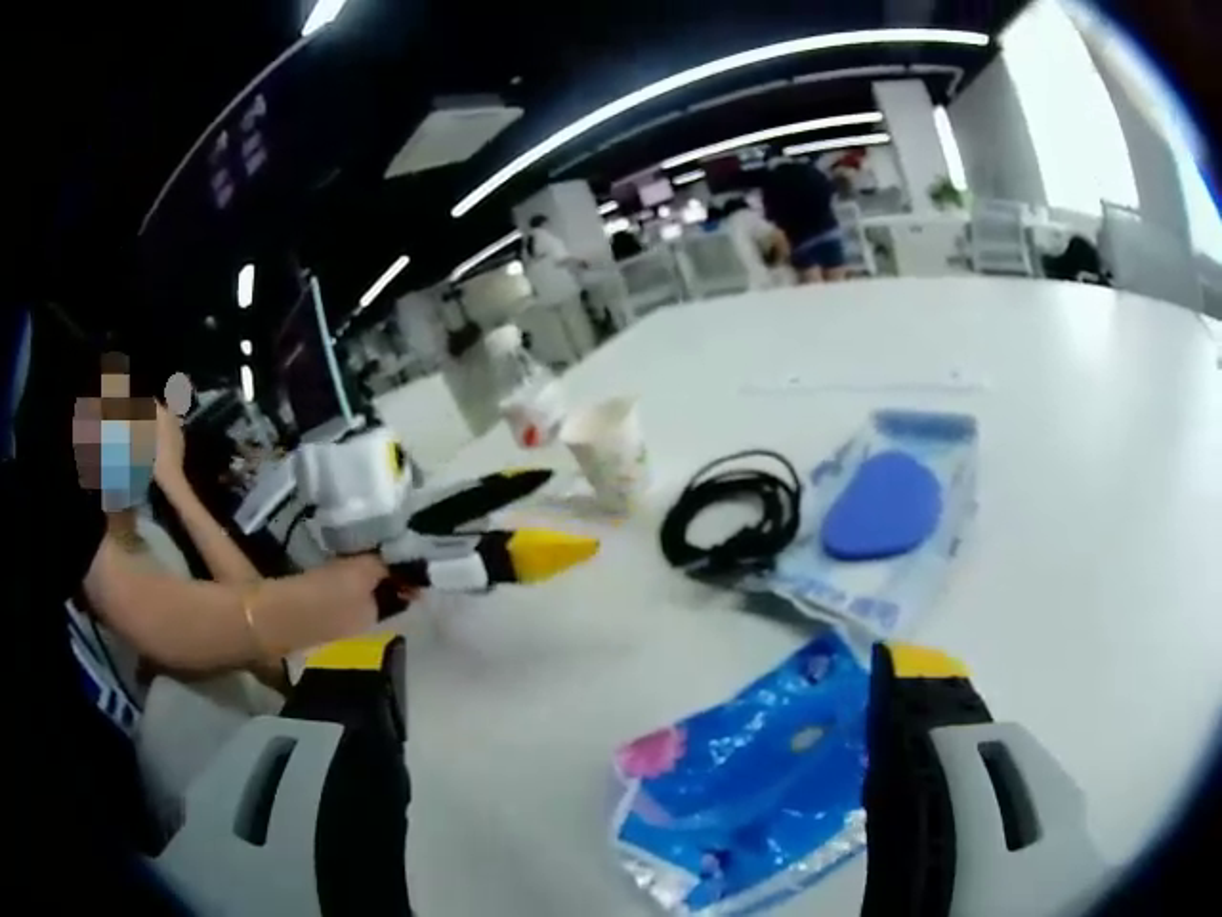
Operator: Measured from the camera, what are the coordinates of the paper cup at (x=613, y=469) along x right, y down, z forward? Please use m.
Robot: -0.015, 0.003, 0.324
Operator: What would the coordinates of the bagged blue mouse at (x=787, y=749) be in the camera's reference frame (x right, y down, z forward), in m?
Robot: 0.066, 0.121, 0.131
